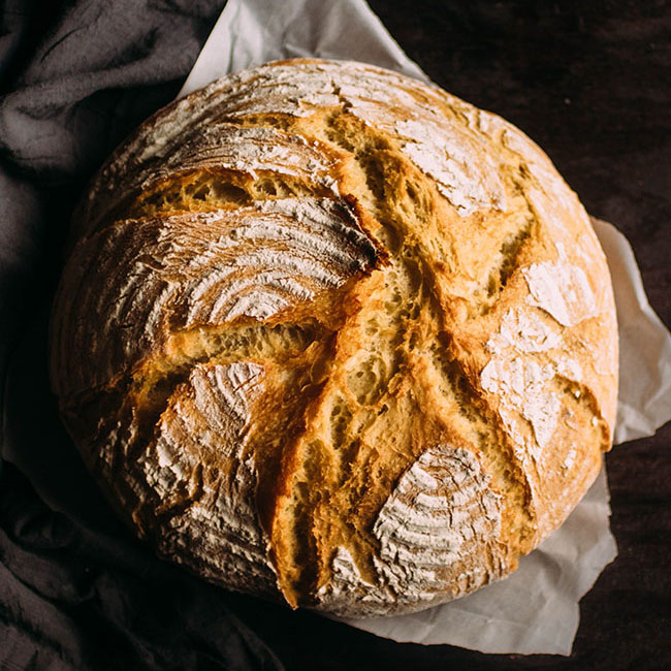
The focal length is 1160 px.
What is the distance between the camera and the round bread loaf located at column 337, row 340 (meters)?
0.455

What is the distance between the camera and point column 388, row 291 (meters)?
0.471

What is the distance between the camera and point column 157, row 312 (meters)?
0.465

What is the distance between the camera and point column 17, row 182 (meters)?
0.528

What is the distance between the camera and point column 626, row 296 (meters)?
0.583

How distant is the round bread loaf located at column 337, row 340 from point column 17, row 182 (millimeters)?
177

